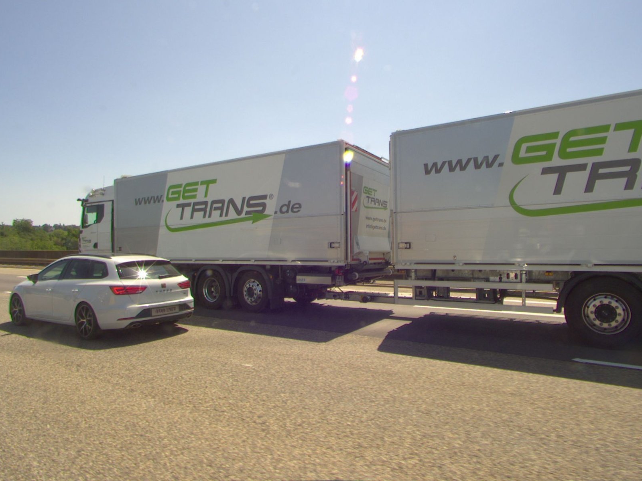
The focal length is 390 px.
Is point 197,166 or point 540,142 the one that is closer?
point 540,142

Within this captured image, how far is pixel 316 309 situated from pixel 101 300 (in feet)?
16.3

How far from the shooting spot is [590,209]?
577cm

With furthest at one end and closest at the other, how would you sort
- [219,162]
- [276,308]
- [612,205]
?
[219,162]
[276,308]
[612,205]

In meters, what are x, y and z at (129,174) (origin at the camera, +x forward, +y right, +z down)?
(13.02, -6.23, -2.05)

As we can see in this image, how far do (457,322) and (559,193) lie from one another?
323cm

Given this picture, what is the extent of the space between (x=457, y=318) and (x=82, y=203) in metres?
12.4

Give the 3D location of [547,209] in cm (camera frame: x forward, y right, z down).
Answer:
(609, 354, -46)

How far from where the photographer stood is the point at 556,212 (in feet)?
19.7

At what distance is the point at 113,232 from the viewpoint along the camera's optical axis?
40.9ft

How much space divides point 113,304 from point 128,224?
6.20 meters

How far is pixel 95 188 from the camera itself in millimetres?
13212

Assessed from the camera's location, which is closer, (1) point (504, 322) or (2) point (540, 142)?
(2) point (540, 142)

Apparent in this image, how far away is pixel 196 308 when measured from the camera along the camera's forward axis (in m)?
7.23

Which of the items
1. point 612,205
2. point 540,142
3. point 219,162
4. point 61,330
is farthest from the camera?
point 219,162

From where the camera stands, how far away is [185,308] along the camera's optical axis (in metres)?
7.13

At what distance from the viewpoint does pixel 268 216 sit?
915cm

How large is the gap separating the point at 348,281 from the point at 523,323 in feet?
12.2

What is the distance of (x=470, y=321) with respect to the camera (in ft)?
26.7

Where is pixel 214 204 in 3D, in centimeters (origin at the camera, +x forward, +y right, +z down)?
(1008, -270, -88)

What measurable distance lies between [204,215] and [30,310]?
4.06 m

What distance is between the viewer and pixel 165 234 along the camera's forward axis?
11091mm

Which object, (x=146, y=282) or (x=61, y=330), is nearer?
(x=146, y=282)
